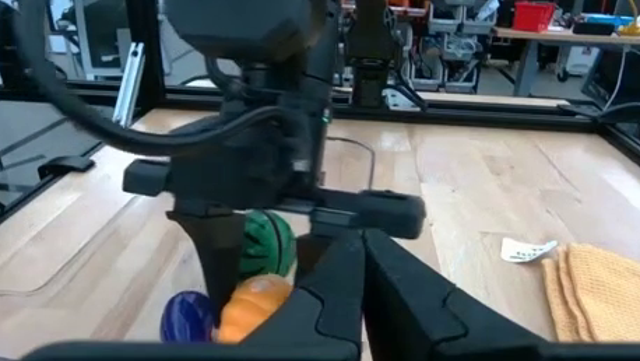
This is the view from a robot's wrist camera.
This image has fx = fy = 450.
**How far does the camera sit from the surface at x=132, y=252 (m)? Round it. Just the number.**
0.40

**Who's closer to the camera, the surface at x=397, y=0 or the surface at x=278, y=171?**
surface at x=278, y=171

**Camera distance of the surface at x=16, y=295 (m)? Round it. Just the number.**
0.35

**Give me the range from the camera to the surface at x=464, y=350. [m] Round it. Just the number.**
0.05

**Need depth of the surface at x=277, y=129 from the camera. [m] Round it. Just the number.**
0.22

**How far away from the viewer does the surface at x=591, y=21 sit (m)? Round it. Just the number.**
2.35

**Distance between the surface at x=591, y=21 and the surface at x=397, y=0 please
[m] Round it. Just the number.**
1.04

**The surface at x=277, y=129 to the surface at x=464, y=350, how far (m)? Round it. Just the number.**
0.18

